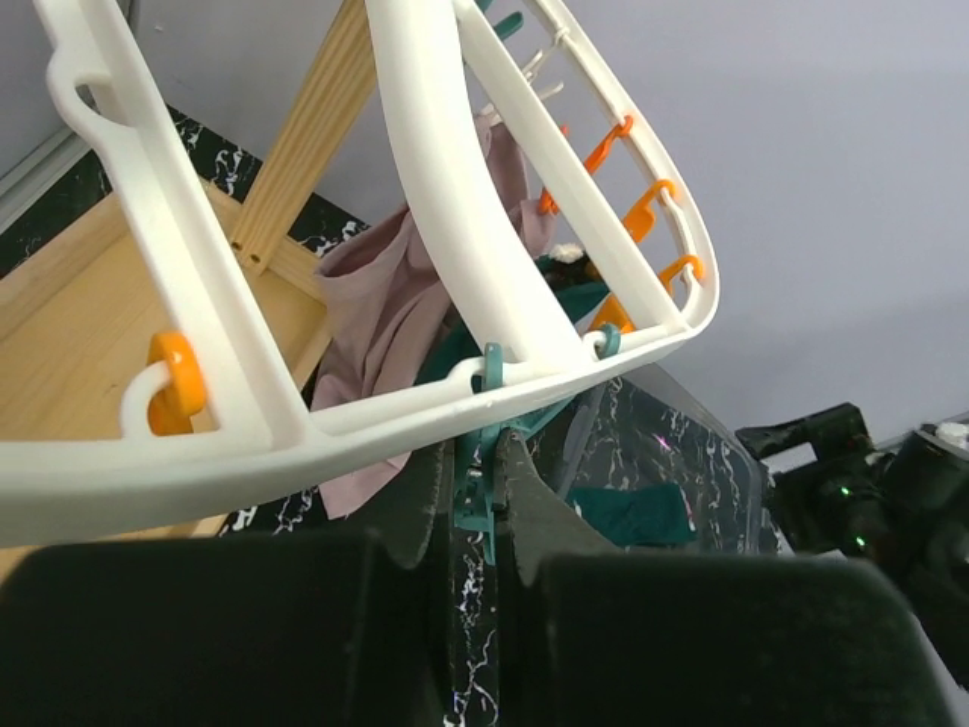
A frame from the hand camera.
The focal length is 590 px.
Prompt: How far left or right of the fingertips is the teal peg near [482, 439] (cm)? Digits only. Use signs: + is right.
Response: +0.1

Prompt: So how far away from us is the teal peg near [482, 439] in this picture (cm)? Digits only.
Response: 13.3

